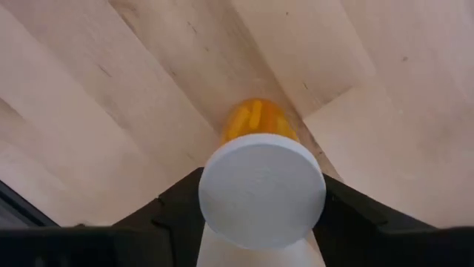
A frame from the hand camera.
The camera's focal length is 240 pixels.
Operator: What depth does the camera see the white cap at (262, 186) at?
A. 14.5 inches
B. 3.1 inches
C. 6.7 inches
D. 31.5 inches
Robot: B
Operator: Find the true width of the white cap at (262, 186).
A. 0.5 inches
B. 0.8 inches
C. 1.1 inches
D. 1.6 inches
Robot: D
